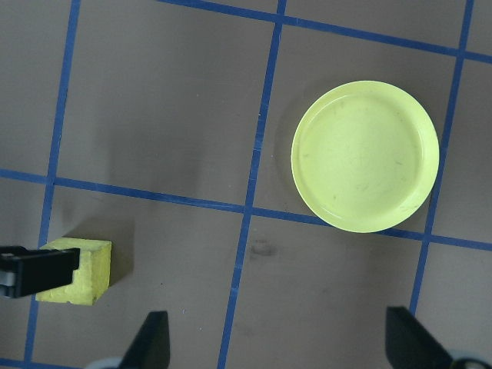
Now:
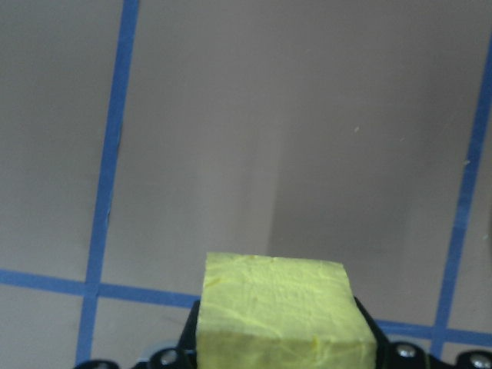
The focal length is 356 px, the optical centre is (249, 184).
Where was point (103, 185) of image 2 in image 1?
[57, 122]
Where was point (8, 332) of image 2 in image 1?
[3, 204]
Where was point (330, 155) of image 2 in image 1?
[184, 108]
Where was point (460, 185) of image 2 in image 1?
[256, 126]
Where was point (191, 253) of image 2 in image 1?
[106, 161]
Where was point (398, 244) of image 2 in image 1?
[223, 159]
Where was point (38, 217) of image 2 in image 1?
[21, 139]
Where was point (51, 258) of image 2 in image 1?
[28, 162]
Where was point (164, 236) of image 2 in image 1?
[91, 151]
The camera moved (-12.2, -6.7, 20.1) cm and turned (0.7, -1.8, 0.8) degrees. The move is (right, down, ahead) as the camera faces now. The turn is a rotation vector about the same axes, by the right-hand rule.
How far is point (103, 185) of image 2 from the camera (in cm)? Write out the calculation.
Match in image 1: (57, 122)
Lens distortion: small
With the camera's turn undone = (57, 122) rotated by (-0.7, 1.8, -0.8) degrees = (71, 130)
Disparity in y = 130 − 185 = -55 px
Pixels from centre = 130 − 184 = -54 px
Depth = (focal length × move down − pixels from centre × move ahead) ÷ disparity = (356 × (-6.7) − (-54) × 20.1) ÷ (-55) = (-2385.2 − (-1085.4)) ÷ (-55) = -1299.8 ÷ (-55) = 23.6 cm
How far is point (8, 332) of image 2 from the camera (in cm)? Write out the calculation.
Match in image 1: (3, 204)
Lens distortion: small
With the camera's turn undone = (3, 204) rotated by (-0.7, 1.8, -0.8) degrees = (19, 211)
Disparity in y = 211 − 332 = -121 px
Pixels from centre = 211 − 184 = 27 px
Depth = (focal length × move down − pixels from centre × move ahead) ÷ disparity = (356 × (-6.7) − 27 × 20.1) ÷ (-121) = (-2385.2 − 542.7) ÷ (-121) = -2927.9 ÷ (-121) = 24.2 cm
